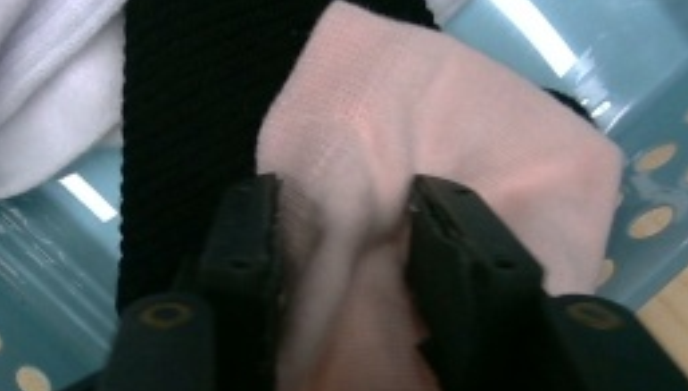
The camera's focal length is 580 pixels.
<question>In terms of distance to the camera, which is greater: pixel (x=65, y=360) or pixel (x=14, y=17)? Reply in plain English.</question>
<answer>The more distant is pixel (x=65, y=360).</answer>
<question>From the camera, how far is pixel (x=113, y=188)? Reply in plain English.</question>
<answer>Looks like 141 mm.</answer>
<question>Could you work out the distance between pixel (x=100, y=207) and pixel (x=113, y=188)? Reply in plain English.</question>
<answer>They're about 6 mm apart.</answer>
